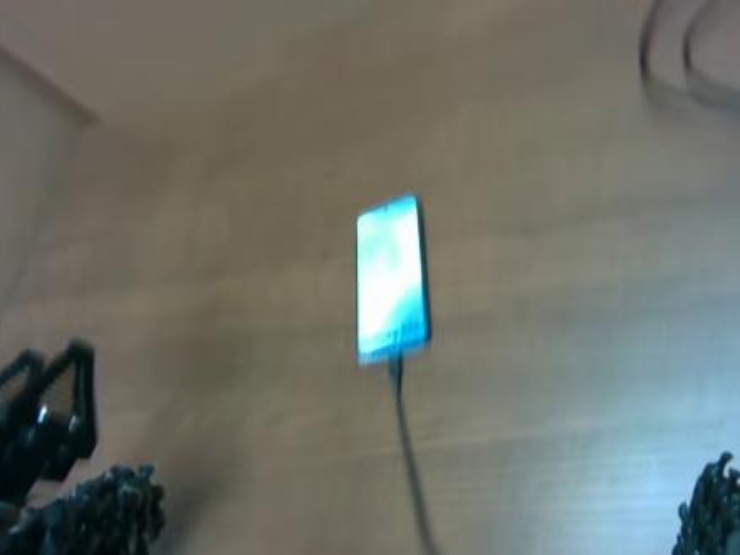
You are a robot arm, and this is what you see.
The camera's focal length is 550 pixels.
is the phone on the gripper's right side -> no
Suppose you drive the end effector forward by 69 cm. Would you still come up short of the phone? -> no
